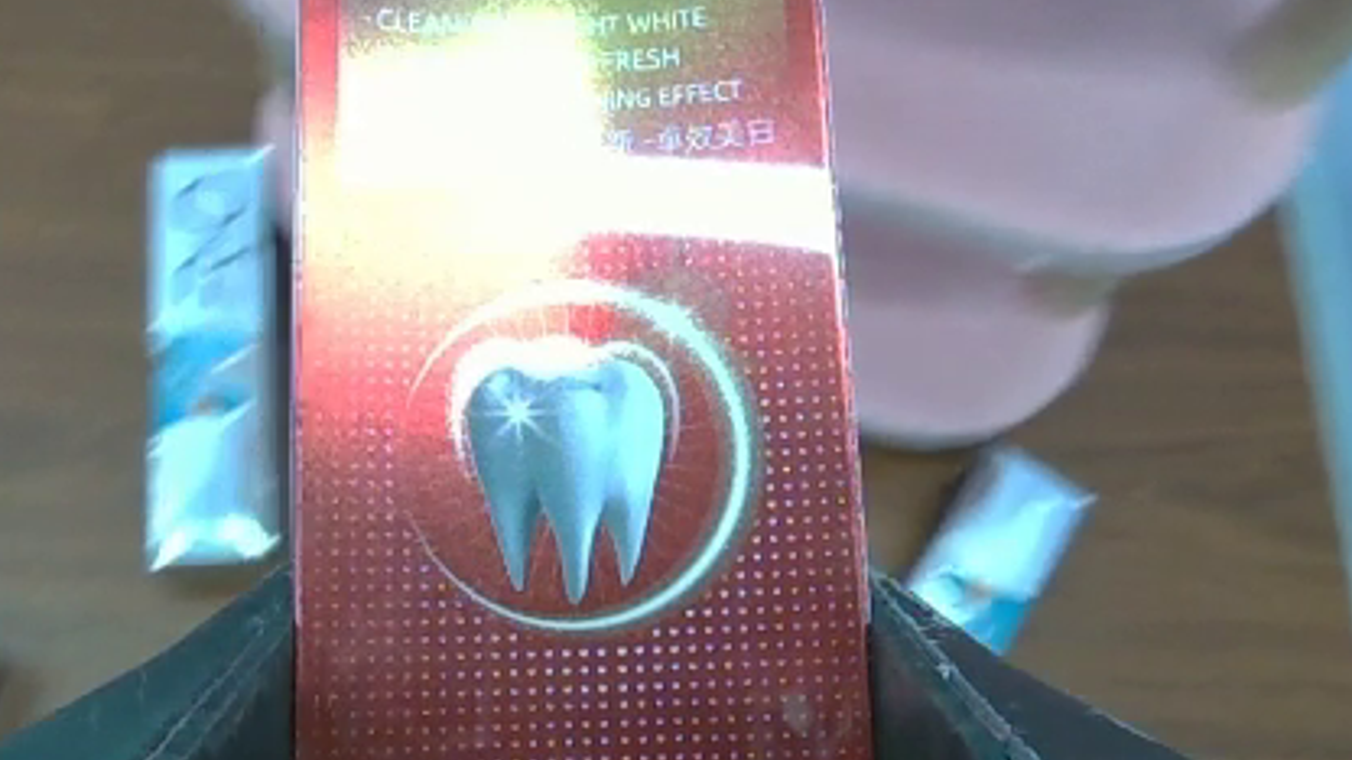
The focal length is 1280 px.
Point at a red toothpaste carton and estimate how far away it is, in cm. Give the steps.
Location: (586, 703)
Opposite edges: (300, 305), (843, 305)
Size in the image = 843 - 300 = 543 px
Real size ≈ 5.4 cm
Depth = focal length * real size / size in the image = 1280 * 5.4 / 543 = 12.7 cm
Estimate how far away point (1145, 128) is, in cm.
43.0
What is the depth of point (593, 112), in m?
0.131
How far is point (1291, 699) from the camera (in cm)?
56.7
